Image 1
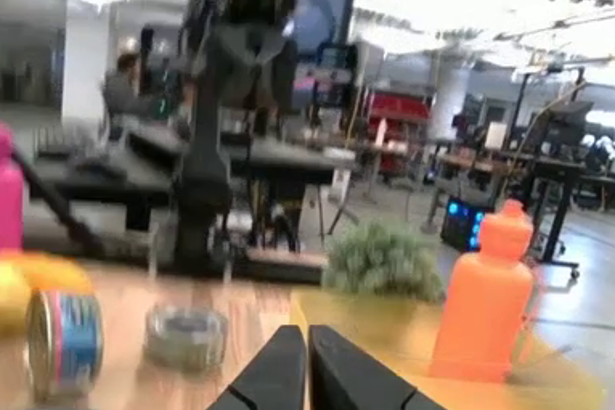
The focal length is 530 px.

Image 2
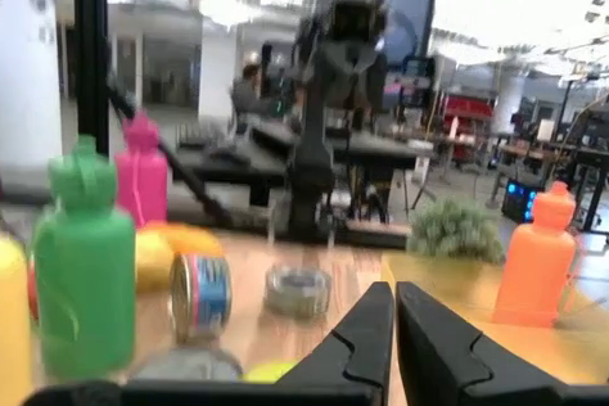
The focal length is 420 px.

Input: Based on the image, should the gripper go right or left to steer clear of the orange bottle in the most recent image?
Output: left
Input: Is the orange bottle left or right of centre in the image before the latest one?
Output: right
